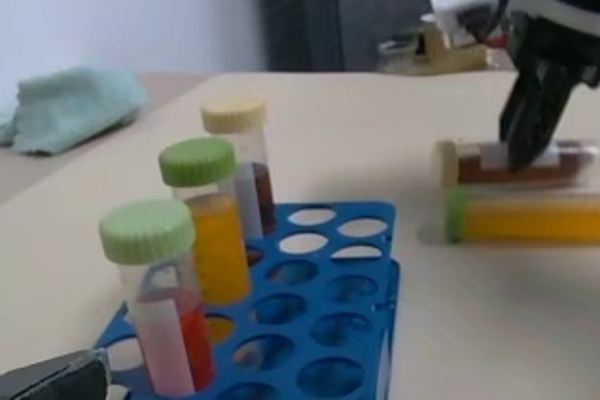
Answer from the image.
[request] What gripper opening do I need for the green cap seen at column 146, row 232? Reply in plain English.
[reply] Edge to edge, the green cap seen at column 146, row 232 spans 3.3 centimetres.
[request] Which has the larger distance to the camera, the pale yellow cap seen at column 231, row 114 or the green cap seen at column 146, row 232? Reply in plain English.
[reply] Of the pale yellow cap seen at column 231, row 114 and the green cap seen at column 146, row 232, the camera is farther from the pale yellow cap.
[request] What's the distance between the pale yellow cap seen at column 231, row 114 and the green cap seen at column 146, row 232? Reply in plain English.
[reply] The real-world distance between the pale yellow cap seen at column 231, row 114 and the green cap seen at column 146, row 232 is approximately 14.2 centimetres.
